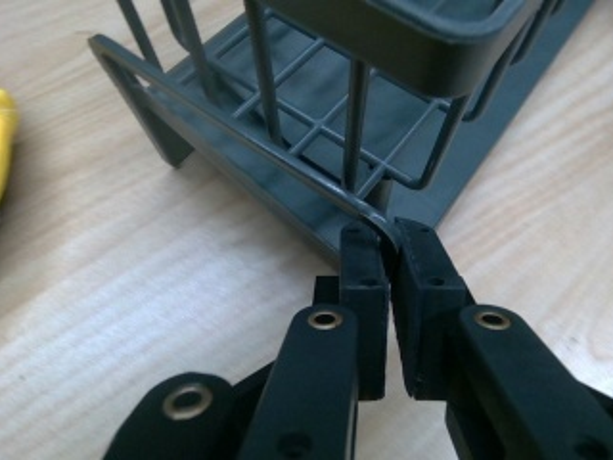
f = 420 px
Which object lies further away from the lens, point (x=301, y=209) or point (x=186, y=368)?
[1] point (x=301, y=209)
[2] point (x=186, y=368)
2
Which object lies further away from the lens, point (x=476, y=200) or point (x=581, y=368)?
[1] point (x=581, y=368)
[2] point (x=476, y=200)
2
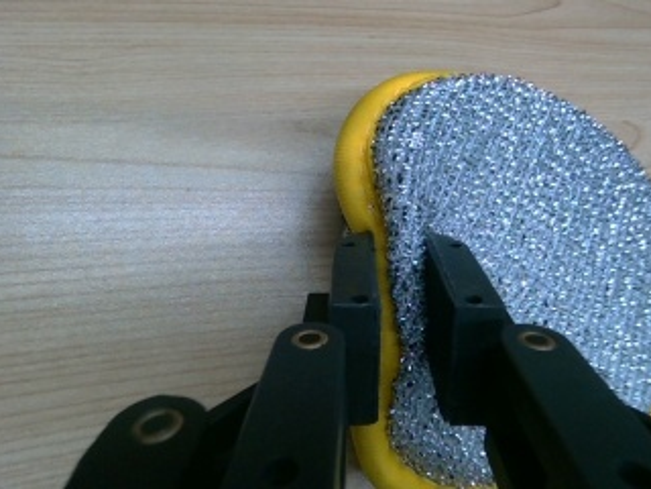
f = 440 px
Which object lies further away from the lens, point (x=306, y=351) or point (x=525, y=284)?
[1] point (x=525, y=284)
[2] point (x=306, y=351)
1
Which object lies further away from the lens, point (x=212, y=280) or point (x=483, y=51)?
[1] point (x=483, y=51)
[2] point (x=212, y=280)
1
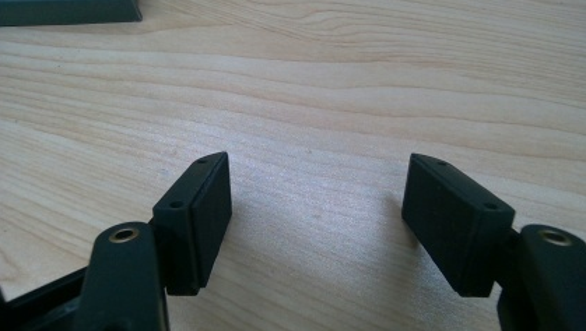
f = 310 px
Which object lies further away from the lens, point (x=325, y=133) or point (x=378, y=55)?
[1] point (x=325, y=133)
[2] point (x=378, y=55)
2
Which object lies further away from the lens, point (x=511, y=133) or point (x=147, y=37)?
[1] point (x=511, y=133)
[2] point (x=147, y=37)
2
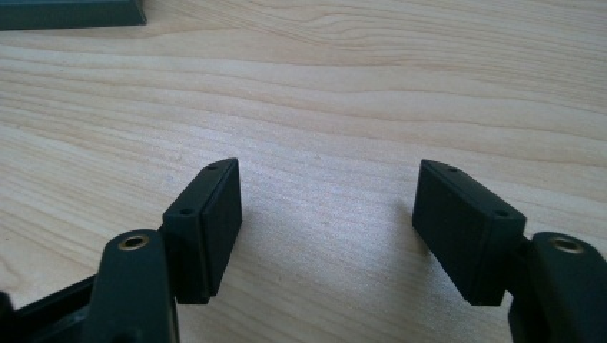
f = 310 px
Which object lies further away from the lens, point (x=49, y=103) or point (x=294, y=202)?
[1] point (x=49, y=103)
[2] point (x=294, y=202)
1
